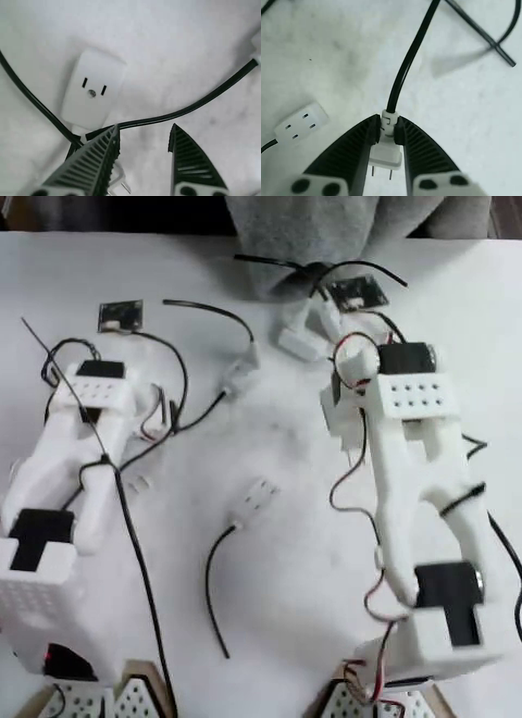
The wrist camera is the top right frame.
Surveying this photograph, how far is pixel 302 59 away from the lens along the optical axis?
206 mm

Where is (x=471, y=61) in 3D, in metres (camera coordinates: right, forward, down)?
(0.085, 0.201, -0.039)

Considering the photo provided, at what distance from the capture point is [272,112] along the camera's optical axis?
8.53 inches

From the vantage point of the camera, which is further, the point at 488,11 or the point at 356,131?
the point at 488,11

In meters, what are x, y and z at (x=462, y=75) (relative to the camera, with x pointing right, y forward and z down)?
(0.076, 0.205, -0.024)

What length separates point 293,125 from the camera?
0.211 m

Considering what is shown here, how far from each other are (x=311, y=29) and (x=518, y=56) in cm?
22.1

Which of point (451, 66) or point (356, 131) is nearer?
point (356, 131)

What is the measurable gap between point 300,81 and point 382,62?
0.093 metres

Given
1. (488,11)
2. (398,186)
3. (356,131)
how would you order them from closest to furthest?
(356,131)
(488,11)
(398,186)

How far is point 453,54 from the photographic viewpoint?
0.200 meters

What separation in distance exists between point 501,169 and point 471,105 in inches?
3.52

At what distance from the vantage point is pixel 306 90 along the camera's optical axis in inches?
8.33

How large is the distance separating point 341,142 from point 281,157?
174mm

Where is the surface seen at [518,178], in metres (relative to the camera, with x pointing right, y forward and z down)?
(0.155, 0.231, 0.098)

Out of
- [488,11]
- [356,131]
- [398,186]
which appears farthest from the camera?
[398,186]

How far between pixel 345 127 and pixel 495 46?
0.601 ft

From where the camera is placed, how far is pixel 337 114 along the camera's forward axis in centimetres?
21.6

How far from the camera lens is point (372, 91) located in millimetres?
210

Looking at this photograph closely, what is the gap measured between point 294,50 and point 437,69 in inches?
6.14

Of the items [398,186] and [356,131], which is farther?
[398,186]

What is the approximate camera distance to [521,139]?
22.0 centimetres

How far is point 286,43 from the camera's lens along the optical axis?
8.03 inches
